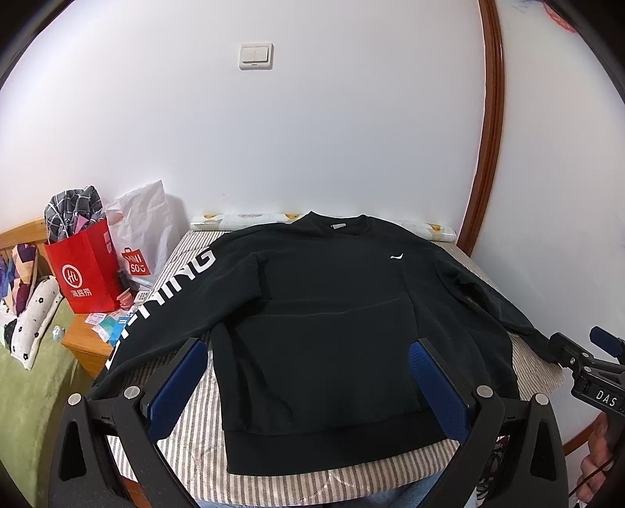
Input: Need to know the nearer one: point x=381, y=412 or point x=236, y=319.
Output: point x=381, y=412
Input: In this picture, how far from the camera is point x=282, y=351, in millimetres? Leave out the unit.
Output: 322
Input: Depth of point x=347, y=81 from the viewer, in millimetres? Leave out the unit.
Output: 477
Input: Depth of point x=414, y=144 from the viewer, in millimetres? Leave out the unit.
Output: 576
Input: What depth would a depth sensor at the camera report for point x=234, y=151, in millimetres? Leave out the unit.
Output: 564
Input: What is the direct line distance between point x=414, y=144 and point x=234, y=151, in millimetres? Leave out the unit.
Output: 508
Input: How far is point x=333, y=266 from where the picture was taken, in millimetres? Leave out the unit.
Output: 495
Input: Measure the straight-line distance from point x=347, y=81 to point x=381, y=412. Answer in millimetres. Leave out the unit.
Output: 706
